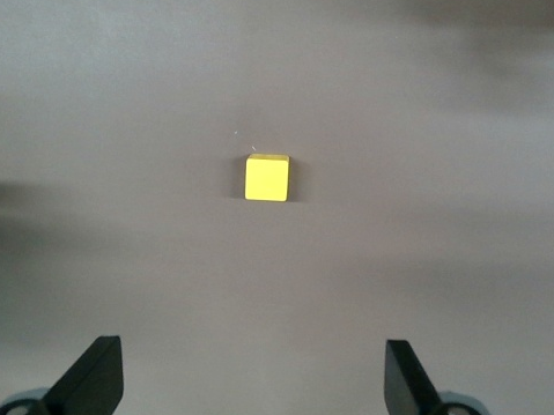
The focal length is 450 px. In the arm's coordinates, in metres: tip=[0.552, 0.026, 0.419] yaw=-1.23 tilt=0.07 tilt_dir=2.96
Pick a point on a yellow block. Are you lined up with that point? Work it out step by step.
Yellow block: pixel (267, 171)
Where the gripper would land: (285, 183)
Gap right in the image: about -0.021 m
Gap up in the image: about 0.015 m
Image right, in the arm's axes = (cos(yaw), sin(yaw)) = (cos(-1.23), sin(-1.23)) = (0.334, -0.942)
Image up, in the arm's axes = (-sin(yaw), cos(yaw)) = (0.942, 0.334)
Move = gap right * image right + gap up * image up = -0.021 * (0.334, -0.942) + 0.015 * (0.942, 0.334) = (0.007, 0.025) m
New position = tip + move = (0.552, 0.026) + (0.007, 0.025) = (0.559, 0.051) m
Length of the move = sqrt(0.007^2 + 0.025^2) = 0.026 m
Lined up (within 0.02 m)? 0.026 >= 0.02, so no
